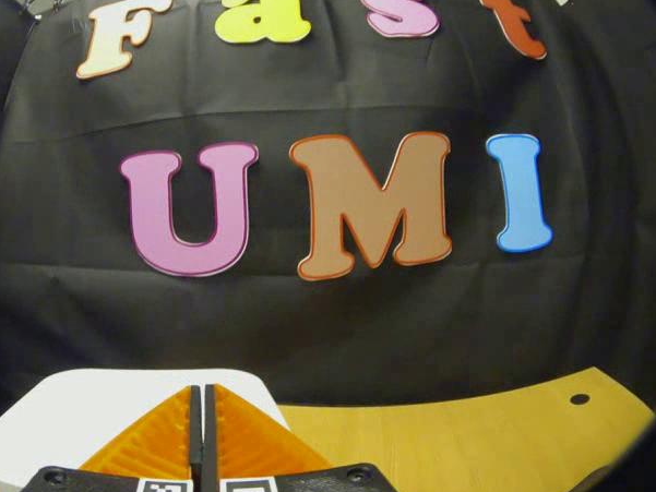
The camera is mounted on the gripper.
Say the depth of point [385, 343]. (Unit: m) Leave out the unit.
0.727
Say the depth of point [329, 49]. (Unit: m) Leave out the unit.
0.683
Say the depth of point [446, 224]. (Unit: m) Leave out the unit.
0.723
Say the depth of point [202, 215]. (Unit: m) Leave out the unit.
0.690
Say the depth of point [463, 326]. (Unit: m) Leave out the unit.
0.733
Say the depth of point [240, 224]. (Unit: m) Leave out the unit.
0.691
